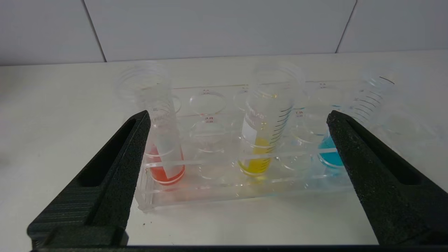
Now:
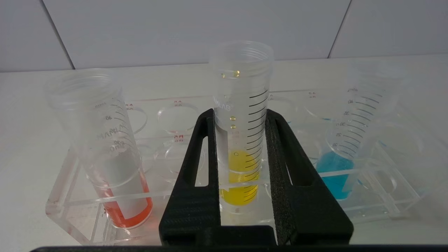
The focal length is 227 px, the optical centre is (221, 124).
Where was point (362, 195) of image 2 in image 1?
hidden
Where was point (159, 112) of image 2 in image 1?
[191, 98]
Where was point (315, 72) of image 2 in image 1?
[325, 66]
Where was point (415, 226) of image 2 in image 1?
hidden
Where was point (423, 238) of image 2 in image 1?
hidden
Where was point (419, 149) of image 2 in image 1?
[417, 131]
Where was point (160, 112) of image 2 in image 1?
[191, 98]
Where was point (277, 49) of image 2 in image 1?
[290, 45]
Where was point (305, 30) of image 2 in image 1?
[316, 28]
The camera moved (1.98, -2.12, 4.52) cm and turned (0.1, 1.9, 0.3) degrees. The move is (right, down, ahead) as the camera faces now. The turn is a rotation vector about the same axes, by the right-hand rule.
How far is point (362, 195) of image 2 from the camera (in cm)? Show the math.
In image 1: hidden, so can't triangulate
Estimated depth ≈ 21.3 cm
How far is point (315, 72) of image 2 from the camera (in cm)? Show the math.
In image 1: (325, 66)
Lens distortion: small
With the camera's turn undone = (325, 66) rotated by (-0.1, -1.9, -0.3) degrees = (316, 67)
Shift in y = 67 - 72 = -5 px, too small to triangulate
Estimated depth ≈ 36.6 cm
